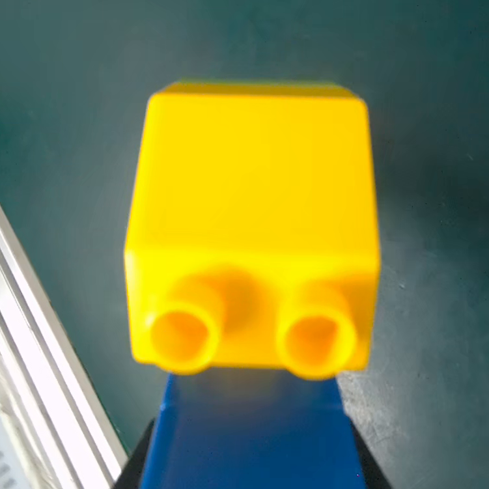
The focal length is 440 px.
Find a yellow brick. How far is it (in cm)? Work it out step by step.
Pixel: (252, 243)
Endpoints: (128, 226), (378, 233)
Span in the image = √((378 - 128)² + (233 - 226)²) = 250 px
Physical span ≈ 4.2 cm
Depth = focal length × physical span / span in the image = 440 × 4.2 / 250 = 7.4 cm
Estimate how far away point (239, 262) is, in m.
0.07
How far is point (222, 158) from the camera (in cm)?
8.0
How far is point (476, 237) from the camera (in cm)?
21.9
